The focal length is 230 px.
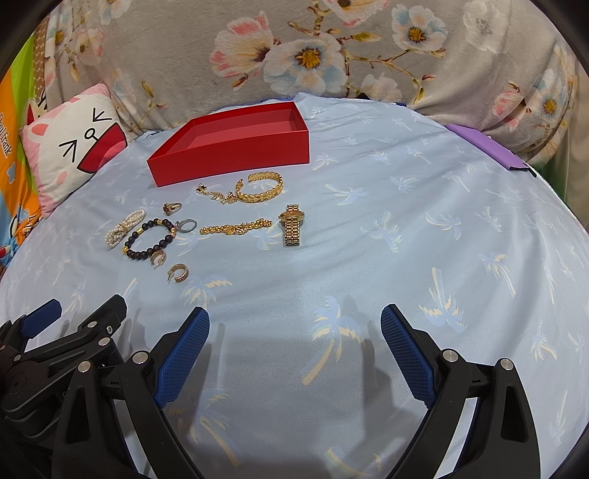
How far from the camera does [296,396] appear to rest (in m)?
0.108

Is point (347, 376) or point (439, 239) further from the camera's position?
point (439, 239)

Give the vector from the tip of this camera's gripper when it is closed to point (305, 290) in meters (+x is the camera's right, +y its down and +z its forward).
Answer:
(0.005, -0.007, 0.029)

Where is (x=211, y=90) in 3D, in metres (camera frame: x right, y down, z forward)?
(-0.241, -0.448, 0.501)

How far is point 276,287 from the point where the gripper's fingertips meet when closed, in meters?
0.037

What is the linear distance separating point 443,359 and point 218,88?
28.06 inches

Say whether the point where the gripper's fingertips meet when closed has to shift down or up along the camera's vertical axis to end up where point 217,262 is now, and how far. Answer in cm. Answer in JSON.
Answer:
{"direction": "up", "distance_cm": 2.4}

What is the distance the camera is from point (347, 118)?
1.405 feet

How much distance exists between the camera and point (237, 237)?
0.202 m

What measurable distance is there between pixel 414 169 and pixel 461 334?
9.75 inches

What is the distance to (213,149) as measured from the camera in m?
0.272

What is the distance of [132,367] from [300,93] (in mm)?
651

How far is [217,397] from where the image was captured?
0.107m

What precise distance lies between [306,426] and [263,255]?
0.131 metres

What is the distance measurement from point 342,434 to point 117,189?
1.582 ft

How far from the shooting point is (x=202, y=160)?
0.922 feet

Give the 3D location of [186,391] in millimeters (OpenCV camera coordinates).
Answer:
(-67, 87, 107)

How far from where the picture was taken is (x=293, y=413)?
0.100 m

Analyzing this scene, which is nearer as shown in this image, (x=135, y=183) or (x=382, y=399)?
(x=382, y=399)

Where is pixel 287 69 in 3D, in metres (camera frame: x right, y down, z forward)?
(-0.024, -0.474, 0.470)

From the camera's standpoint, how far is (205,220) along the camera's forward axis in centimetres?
22.5

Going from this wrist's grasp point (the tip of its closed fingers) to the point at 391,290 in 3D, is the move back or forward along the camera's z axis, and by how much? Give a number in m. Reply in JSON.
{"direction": "forward", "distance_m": 0.024}

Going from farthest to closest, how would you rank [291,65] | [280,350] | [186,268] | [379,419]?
1. [291,65]
2. [186,268]
3. [280,350]
4. [379,419]

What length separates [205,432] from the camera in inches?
3.52

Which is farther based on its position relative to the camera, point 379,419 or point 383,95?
point 383,95

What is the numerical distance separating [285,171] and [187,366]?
0.260m

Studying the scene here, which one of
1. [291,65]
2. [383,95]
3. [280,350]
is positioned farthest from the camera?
[383,95]
